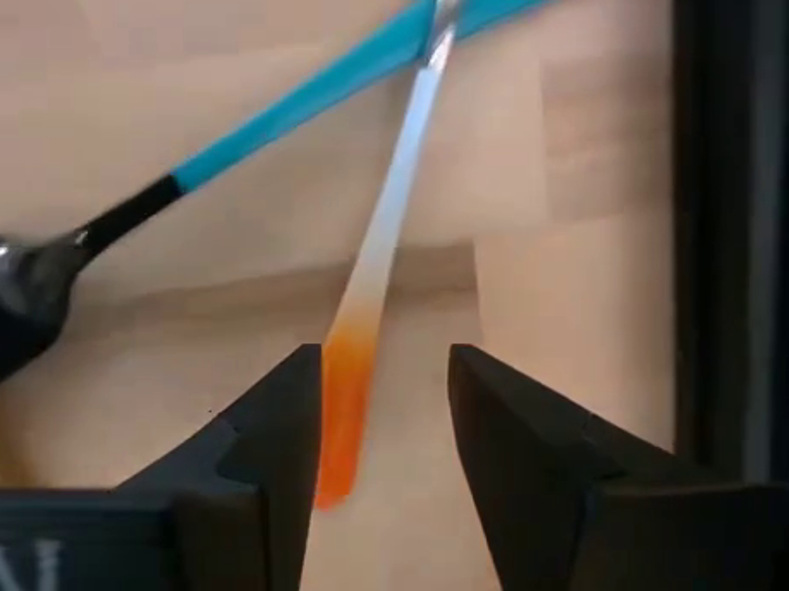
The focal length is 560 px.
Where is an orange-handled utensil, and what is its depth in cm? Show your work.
Location: (366, 299)
Edges: (317, 507), (416, 73)
Size in pixels = √((416 − 317)² + (507 − 73)²) = 445 px
True size ≈ 10.1 cm
Depth = focal length × true size ÷ size in pixels = 560 × 10.1 ÷ 445 = 12.7 cm
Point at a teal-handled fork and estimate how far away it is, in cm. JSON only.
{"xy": [57, 267], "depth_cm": 11.3}
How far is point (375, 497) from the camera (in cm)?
13.7
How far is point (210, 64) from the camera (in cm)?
11.2
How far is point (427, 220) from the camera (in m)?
0.124
